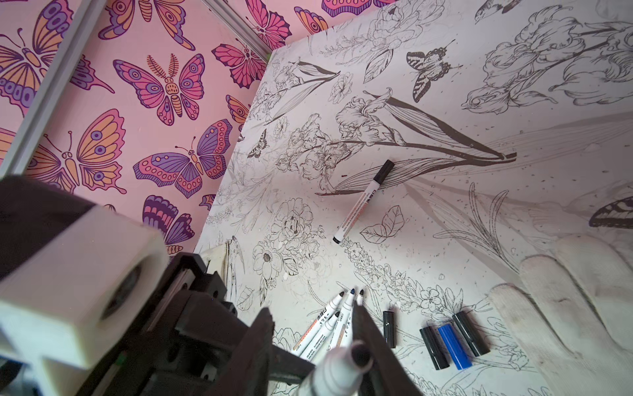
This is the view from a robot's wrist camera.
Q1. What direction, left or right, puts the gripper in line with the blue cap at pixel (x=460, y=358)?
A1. Looks like right.

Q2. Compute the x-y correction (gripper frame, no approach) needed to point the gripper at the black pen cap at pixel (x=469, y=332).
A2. You'd move 14.9 centimetres right and 11.5 centimetres down.

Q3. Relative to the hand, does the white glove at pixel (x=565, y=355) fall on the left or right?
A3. Should be right.

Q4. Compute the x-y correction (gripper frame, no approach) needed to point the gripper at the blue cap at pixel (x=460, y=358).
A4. The sideways and vertical offset from the gripper's axis to the blue cap at pixel (x=460, y=358) is 13.9 centimetres right and 13.4 centimetres down.

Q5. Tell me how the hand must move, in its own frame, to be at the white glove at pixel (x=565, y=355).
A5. You'd move 20.0 centimetres right, 9.6 centimetres down and 4.3 centimetres forward.

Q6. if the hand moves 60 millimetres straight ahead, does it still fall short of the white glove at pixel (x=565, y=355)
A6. No

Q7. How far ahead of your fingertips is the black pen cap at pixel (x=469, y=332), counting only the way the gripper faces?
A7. It's 7.3 centimetres.

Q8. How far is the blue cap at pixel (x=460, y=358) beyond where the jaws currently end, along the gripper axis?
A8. 6.1 centimetres ahead.

